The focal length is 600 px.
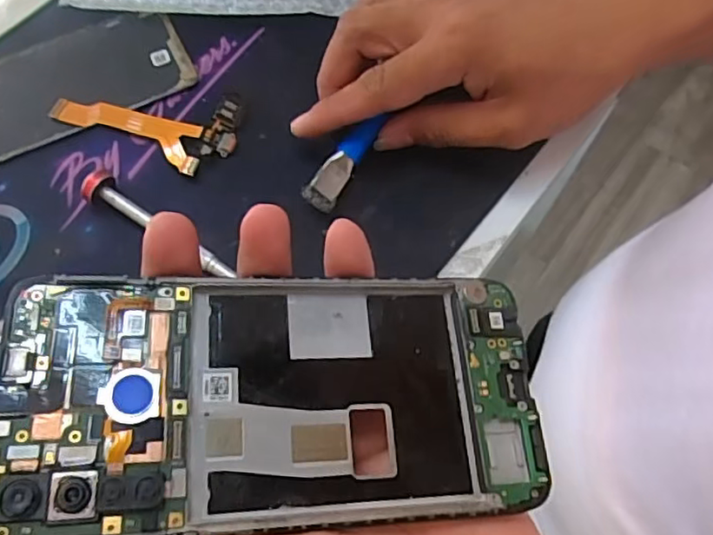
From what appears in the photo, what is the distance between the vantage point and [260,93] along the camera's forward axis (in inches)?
13.25

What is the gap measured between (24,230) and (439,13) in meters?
0.23

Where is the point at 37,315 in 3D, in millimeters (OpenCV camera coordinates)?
(-88, 13, 164)

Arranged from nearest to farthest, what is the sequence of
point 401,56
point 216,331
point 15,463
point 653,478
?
point 15,463 → point 216,331 → point 653,478 → point 401,56

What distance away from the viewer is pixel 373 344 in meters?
0.19

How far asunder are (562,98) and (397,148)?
84 mm

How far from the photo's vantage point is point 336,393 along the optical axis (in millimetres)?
181

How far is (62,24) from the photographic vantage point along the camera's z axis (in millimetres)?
352

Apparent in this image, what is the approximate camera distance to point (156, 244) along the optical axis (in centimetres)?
17.6

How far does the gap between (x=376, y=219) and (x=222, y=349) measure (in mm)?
145

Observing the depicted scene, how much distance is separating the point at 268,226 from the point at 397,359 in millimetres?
57

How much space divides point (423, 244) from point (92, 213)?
0.17 m

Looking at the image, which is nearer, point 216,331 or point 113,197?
point 216,331

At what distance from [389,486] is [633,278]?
18.6 cm

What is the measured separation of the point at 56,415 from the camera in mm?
156

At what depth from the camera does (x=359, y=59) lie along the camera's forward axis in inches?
11.43

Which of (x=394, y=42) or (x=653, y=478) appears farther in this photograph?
(x=394, y=42)

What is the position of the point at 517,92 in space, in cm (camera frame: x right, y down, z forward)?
(7.2, -7.8, 27.0)

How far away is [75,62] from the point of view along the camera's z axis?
0.34m

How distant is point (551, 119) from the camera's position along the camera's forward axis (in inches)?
10.98

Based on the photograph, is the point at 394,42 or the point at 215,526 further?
the point at 394,42

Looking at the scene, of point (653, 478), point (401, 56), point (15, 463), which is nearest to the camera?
point (15, 463)

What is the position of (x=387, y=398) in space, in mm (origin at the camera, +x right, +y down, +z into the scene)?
(9, 39, 184)
